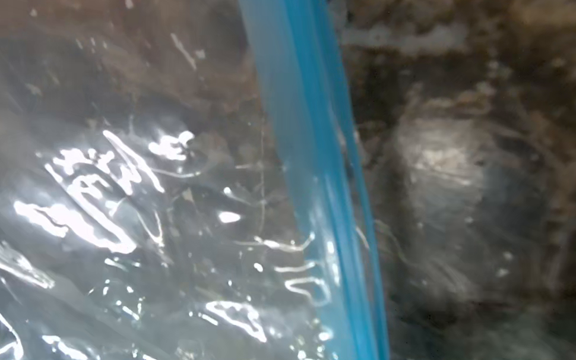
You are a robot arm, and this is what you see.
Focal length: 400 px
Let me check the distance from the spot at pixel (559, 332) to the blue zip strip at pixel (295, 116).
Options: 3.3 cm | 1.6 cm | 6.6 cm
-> 6.6 cm
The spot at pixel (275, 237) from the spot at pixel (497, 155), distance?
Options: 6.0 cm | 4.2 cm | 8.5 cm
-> 6.0 cm
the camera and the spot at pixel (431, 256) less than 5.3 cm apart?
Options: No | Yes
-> No
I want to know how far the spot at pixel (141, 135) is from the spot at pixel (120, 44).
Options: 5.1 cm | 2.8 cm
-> 2.8 cm
